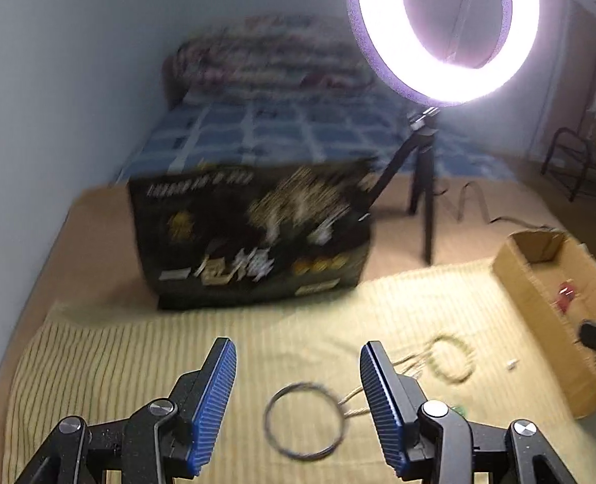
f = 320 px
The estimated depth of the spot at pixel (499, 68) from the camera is 29.8 cm.
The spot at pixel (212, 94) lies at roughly 98.8 cm from the camera.
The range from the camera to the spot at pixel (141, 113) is 76.5 cm.
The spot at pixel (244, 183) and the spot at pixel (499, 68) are 34.8 cm apart.
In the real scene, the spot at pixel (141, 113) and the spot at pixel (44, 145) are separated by 46.0 cm, point to point.
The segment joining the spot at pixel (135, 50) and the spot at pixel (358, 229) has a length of 78.6 cm.
